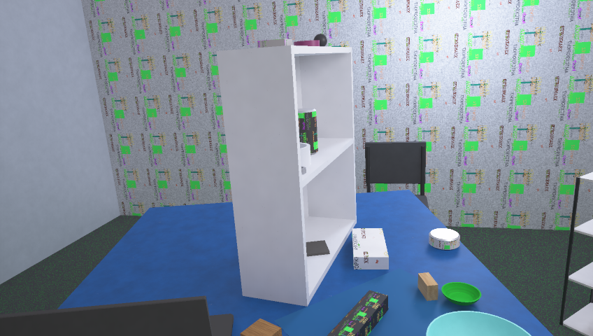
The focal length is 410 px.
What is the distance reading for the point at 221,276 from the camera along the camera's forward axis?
1.104 meters

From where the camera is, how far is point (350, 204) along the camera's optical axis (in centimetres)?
137.6

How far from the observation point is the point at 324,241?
1219 millimetres

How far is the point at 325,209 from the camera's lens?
4.642ft

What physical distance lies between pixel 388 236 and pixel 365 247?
0.580 ft

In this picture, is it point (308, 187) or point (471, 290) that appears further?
point (308, 187)

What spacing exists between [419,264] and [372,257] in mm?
134

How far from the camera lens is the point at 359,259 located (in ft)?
3.555

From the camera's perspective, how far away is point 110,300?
3.346 ft

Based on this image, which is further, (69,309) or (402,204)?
(402,204)

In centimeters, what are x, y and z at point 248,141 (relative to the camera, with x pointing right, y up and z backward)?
(-10.4, 5.7, -88.6)

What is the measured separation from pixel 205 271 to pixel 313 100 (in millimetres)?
621

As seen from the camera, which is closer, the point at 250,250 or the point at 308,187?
the point at 250,250

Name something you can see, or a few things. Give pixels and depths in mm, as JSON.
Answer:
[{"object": "tile", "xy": [317, 248], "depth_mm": 1177}, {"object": "block", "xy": [428, 286], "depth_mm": 925}, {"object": "box", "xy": [274, 43], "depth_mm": 975}]

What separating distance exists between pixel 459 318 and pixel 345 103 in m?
0.721

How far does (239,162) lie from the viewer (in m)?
0.908

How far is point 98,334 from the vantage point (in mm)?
621

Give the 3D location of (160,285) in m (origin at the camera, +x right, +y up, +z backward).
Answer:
(-0.357, -0.309, -1.074)
